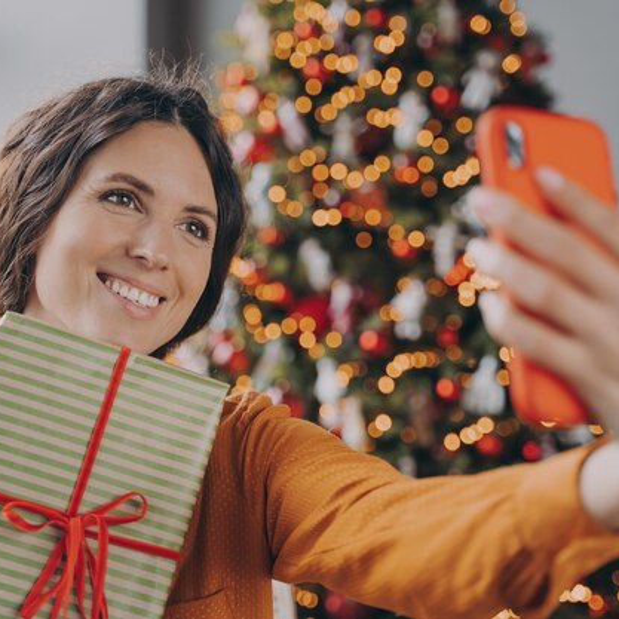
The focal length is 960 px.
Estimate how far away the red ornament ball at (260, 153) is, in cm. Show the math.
Opposite edges: (248, 153), (274, 153)
Actual span ≈ 8.8 cm
Span in the image = 274 - 248 = 26 px
Depth = focal length · actual span / span in the image = 960 · 8.8 / 26 = 324.9 cm
